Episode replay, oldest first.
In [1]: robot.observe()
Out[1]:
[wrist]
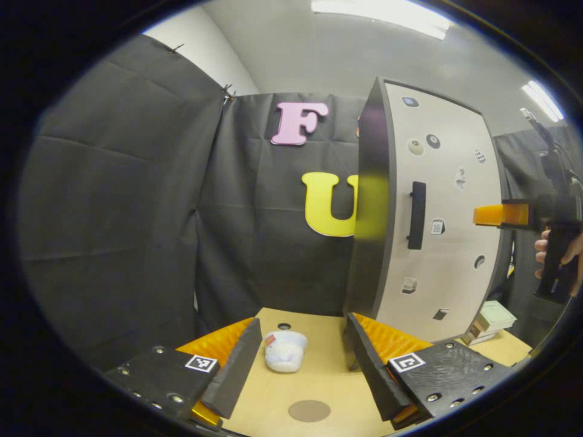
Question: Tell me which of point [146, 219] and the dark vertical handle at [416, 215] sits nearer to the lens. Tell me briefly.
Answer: That's the dark vertical handle at [416, 215].

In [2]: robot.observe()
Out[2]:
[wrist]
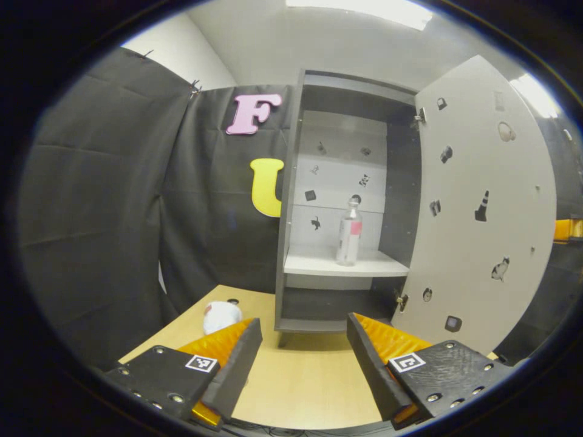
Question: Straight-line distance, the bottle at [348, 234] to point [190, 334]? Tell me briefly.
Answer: Approximately 26.9in.

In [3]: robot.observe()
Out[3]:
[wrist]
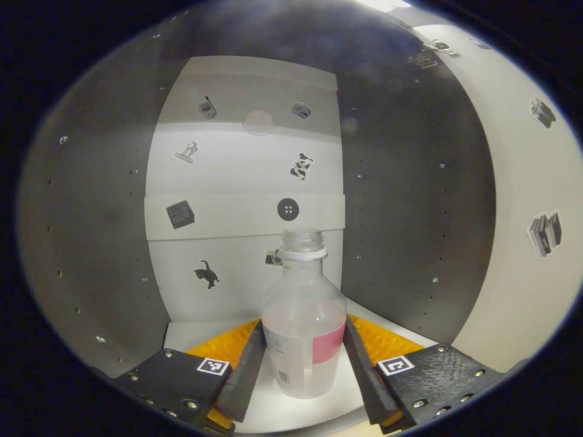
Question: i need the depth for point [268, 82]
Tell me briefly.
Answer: Roughly 12.8in.

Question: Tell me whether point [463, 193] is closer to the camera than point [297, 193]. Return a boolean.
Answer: true

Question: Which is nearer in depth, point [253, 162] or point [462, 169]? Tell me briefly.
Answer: Point [462, 169] is closer.

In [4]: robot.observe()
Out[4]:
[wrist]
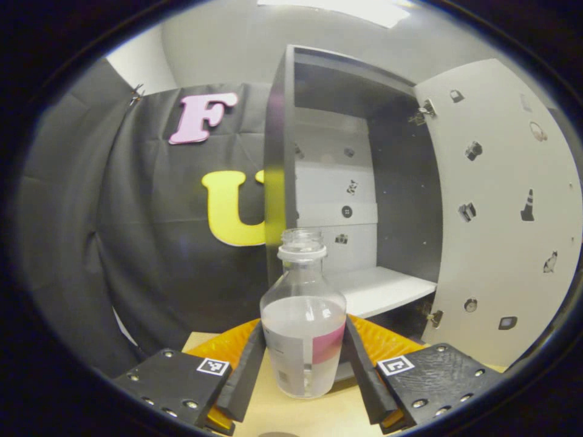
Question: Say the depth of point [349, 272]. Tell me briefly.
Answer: Looks like 23.0in.

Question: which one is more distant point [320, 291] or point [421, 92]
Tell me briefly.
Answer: It's point [421, 92].

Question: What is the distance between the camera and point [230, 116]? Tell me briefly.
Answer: Around 29.5in.

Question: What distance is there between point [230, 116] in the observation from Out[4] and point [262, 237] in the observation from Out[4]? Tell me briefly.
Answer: They're about 25.3in apart.

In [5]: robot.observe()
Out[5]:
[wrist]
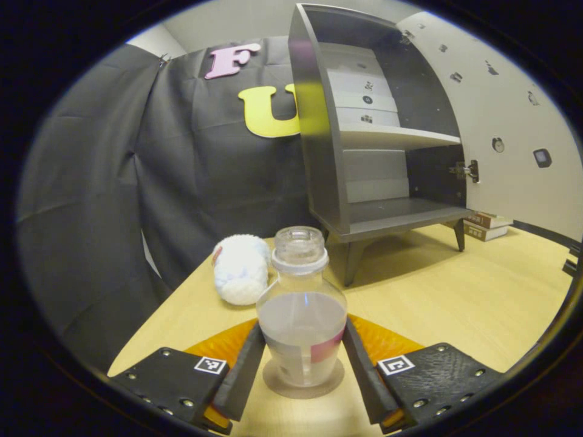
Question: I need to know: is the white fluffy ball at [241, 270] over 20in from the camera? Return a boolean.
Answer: false

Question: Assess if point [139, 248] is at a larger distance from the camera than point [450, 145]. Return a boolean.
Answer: true

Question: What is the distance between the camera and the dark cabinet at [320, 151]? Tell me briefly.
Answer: Estimated at 14.7in.

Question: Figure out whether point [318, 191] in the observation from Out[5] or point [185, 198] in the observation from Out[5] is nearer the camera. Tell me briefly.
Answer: Point [318, 191] in the observation from Out[5] is nearer the lens.

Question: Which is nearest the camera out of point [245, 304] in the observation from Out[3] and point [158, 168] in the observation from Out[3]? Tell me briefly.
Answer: Point [158, 168] in the observation from Out[3] is in front.

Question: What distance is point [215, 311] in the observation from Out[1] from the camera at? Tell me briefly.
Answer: 37.0in, roughly.

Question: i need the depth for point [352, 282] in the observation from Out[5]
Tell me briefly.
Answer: Depth: 15.4in.

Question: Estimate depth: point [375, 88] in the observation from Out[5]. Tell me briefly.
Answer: Somewhere near 21.4in.

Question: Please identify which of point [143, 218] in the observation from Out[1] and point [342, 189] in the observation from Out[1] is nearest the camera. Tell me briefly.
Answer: Point [143, 218] in the observation from Out[1], I think.

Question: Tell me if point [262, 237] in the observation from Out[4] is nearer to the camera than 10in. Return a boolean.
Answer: false

